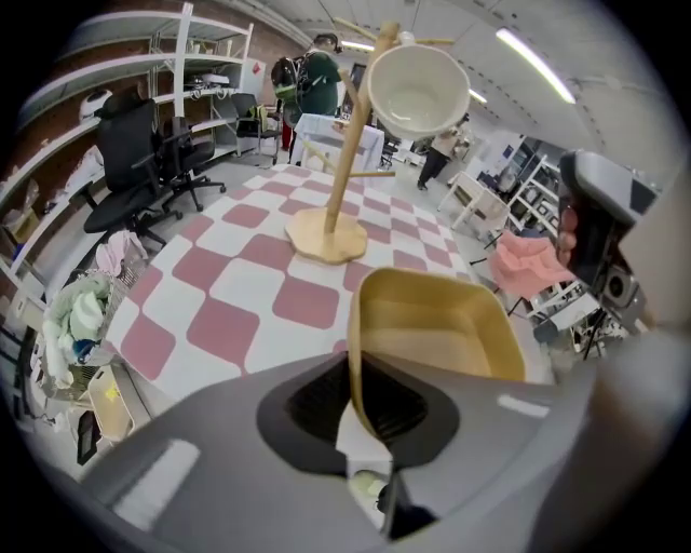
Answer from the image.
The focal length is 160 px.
Prompt: How much greater is the camera distance to the point at [439, 158] than to the table at [248, 292] in centimeters?
Response: About 220.5 cm

